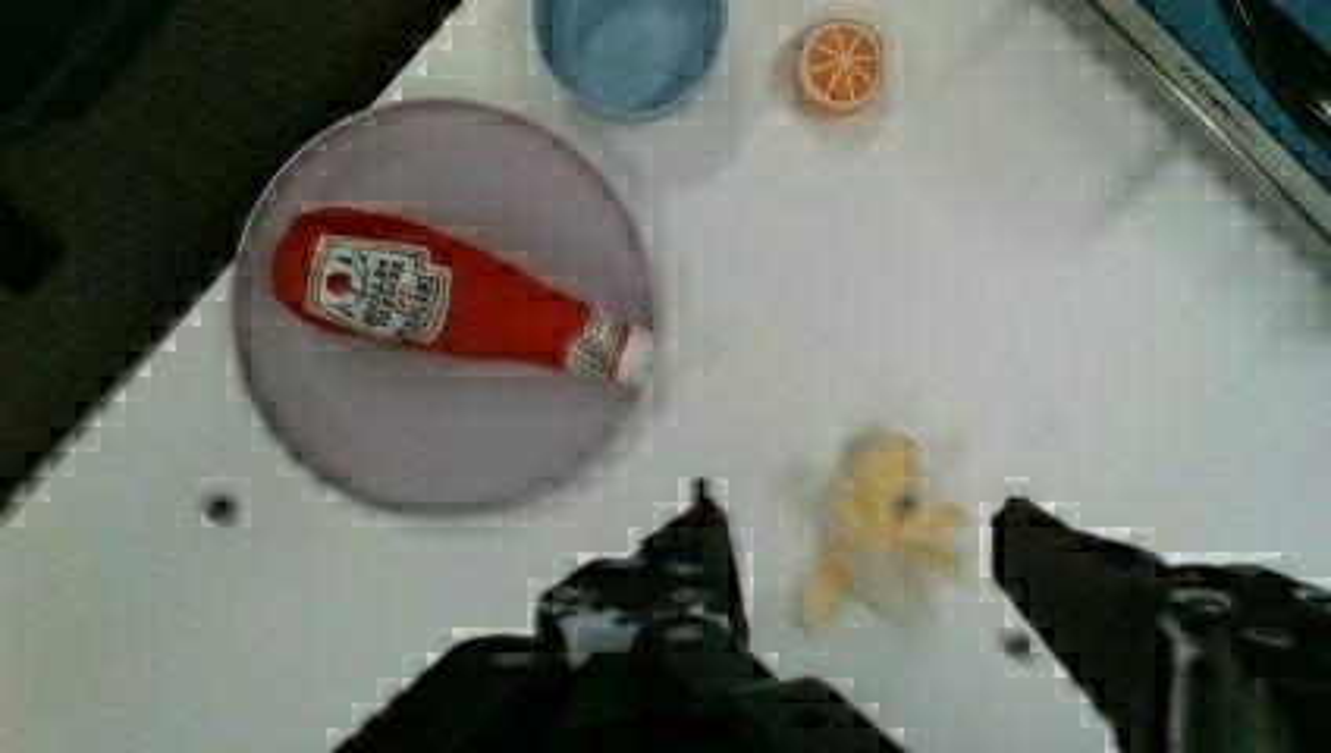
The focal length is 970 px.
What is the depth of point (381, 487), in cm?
57.6
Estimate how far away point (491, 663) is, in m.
0.103
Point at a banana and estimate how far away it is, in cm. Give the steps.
Position in the image: (877, 525)
Endpoints: (820, 521), (965, 563)
Size in the image = √((965 − 820)² + (563 − 521)²) = 151 px
Real size ≈ 9.2 cm
Depth = focal length × real size ÷ size in the image = 970 × 9.2 ÷ 151 = 59.1 cm
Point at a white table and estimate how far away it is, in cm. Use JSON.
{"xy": [971, 283], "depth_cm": 59.4}
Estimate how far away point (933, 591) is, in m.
0.592
